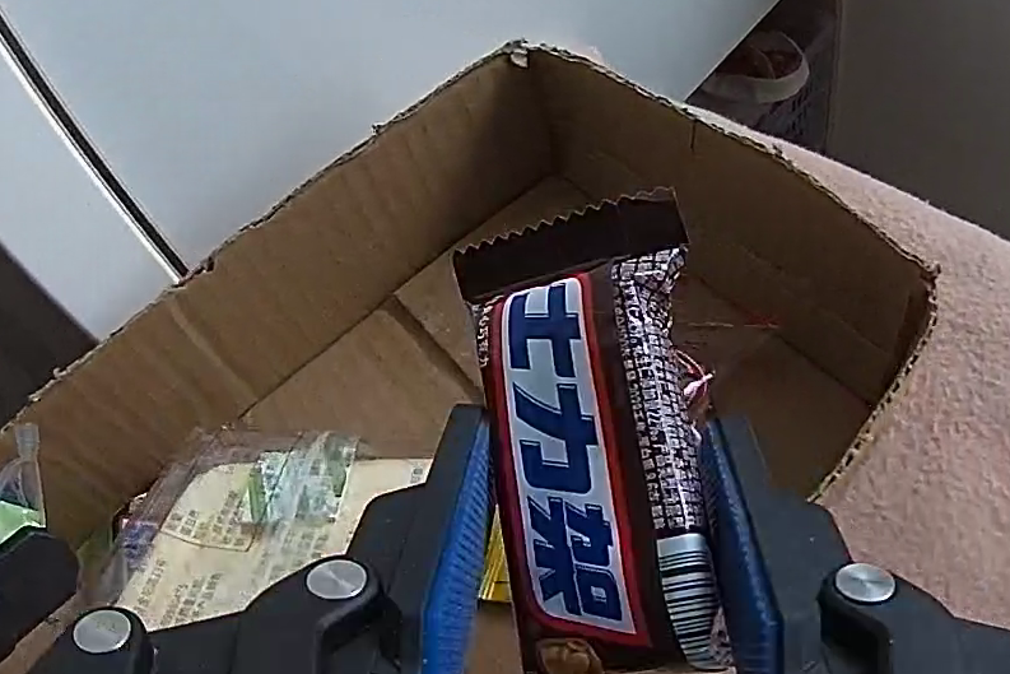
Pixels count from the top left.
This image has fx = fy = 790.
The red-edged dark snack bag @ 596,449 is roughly 0.028 m across.
